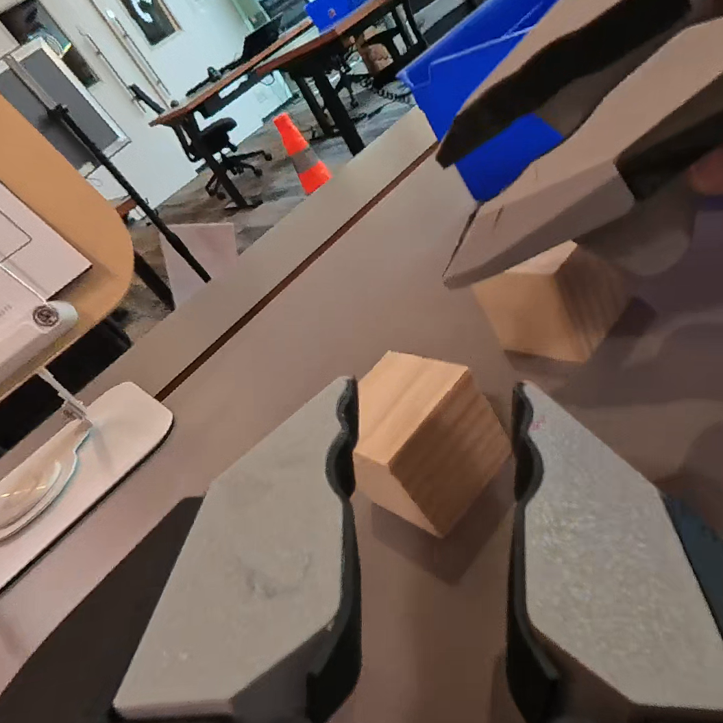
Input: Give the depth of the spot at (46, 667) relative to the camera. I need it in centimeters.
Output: Close to 6.8 cm.
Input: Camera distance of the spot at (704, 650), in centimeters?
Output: It's roughly 5.9 cm from the lens.
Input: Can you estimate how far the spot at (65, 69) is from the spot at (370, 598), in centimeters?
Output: Best guess: 199.3 cm.
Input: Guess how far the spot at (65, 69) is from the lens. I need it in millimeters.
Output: 1811 mm or so.
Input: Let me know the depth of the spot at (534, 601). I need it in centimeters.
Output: 6.8 cm or so.
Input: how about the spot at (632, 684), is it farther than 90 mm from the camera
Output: nope
